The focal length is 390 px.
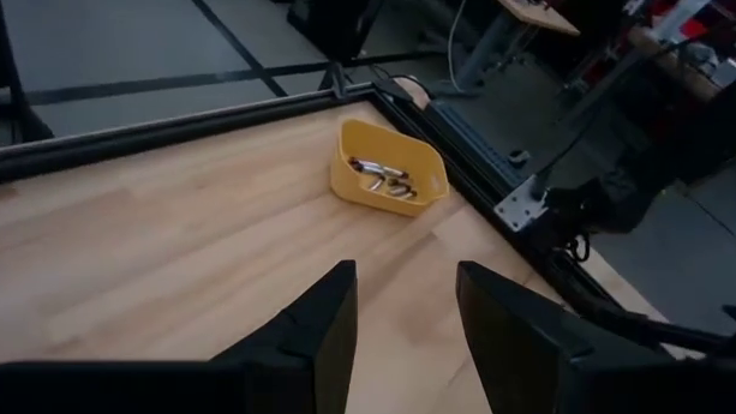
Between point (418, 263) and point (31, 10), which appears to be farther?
point (31, 10)

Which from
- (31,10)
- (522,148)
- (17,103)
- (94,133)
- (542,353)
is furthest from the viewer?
(522,148)

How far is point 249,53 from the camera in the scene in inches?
82.03

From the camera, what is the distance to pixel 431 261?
19.59 inches

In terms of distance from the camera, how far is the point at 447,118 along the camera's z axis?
713 millimetres

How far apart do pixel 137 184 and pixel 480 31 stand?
284.3 cm

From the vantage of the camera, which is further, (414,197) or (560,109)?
(560,109)

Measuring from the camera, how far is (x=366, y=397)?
0.352m

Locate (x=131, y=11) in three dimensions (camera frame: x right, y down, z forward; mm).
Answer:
(-1148, -950, 1883)

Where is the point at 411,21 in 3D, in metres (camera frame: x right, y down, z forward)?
(0.367, -1.573, 3.281)

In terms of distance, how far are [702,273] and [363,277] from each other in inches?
134.14

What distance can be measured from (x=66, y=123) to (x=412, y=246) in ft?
4.747

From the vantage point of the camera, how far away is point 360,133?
0.521 metres

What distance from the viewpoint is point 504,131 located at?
2733mm

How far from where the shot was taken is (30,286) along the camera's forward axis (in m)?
0.295

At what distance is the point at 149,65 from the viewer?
1.705 metres

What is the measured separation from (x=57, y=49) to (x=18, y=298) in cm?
173.2

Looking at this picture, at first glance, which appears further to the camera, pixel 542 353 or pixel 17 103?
pixel 17 103

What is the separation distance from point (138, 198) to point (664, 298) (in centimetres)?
286.3

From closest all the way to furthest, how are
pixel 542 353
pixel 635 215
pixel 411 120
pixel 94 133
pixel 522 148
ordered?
pixel 542 353 → pixel 94 133 → pixel 635 215 → pixel 411 120 → pixel 522 148

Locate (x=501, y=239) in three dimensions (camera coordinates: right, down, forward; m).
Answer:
(0.203, 0.050, 0.590)

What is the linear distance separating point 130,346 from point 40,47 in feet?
5.854

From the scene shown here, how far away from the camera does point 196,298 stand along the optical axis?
0.343 metres
